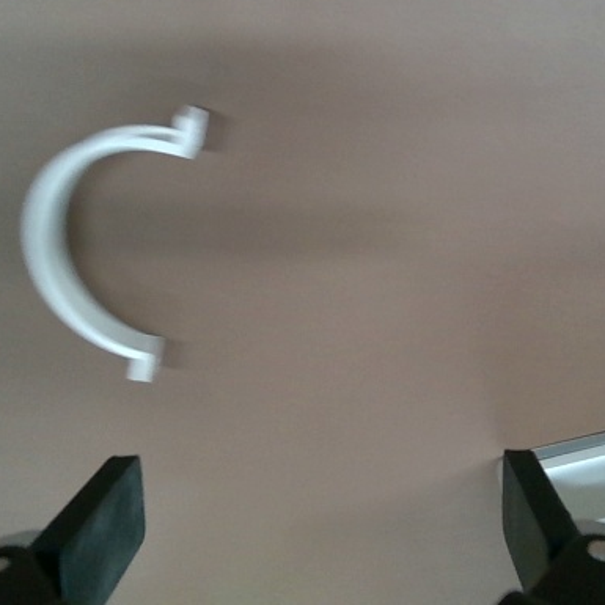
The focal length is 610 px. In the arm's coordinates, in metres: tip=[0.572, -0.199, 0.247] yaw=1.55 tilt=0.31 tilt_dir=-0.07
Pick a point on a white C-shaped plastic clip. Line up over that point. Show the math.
White C-shaped plastic clip: at (44, 231)
Going straight down, the gripper lands at: (353, 180)
Gap right in the image ≈ -0.203 m
Gap up in the image ≈ -0.026 m
Image right, in the arm's axes = (cos(yaw), sin(yaw)) = (cos(1.55), sin(1.55)) = (0.021, 1.000)
Image up, in the arm's axes = (-sin(yaw), cos(yaw)) = (-1.000, 0.021)
Move = gap right × image right + gap up × image up = -0.203 × (0.021, 1.000) + (-0.026) × (-1.000, 0.021) = (0.022, -0.204) m
Target = tip + move = (0.572, -0.199) + (0.022, -0.204) = (0.594, -0.403) m
Length of the move = √(0.022² + (-0.204)²) = 0.205 m
Lined up before moving (within 0.02 m)? 0.205 ≥ 0.02, so no
